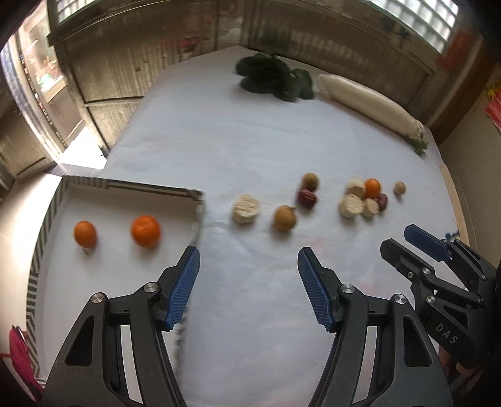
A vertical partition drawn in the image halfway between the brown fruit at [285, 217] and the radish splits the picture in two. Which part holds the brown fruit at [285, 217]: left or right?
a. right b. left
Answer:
b
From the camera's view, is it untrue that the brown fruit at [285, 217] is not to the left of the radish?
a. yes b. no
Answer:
a
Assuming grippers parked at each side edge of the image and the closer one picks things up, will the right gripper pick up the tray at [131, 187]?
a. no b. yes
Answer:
a
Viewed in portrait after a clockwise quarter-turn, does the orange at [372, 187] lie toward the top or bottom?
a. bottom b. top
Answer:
a
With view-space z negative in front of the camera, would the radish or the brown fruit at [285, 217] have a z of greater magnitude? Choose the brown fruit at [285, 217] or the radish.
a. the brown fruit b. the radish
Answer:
b
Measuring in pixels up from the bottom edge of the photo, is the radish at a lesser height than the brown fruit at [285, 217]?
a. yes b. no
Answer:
b
